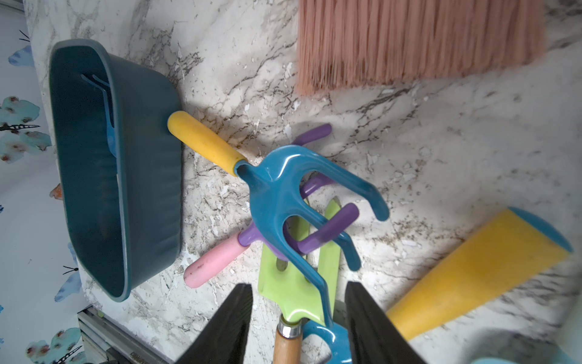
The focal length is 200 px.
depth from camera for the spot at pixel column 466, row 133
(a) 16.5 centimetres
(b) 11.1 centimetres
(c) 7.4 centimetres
b
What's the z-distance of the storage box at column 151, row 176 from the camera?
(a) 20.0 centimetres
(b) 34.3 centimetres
a
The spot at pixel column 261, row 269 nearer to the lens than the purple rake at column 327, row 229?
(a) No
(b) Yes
a
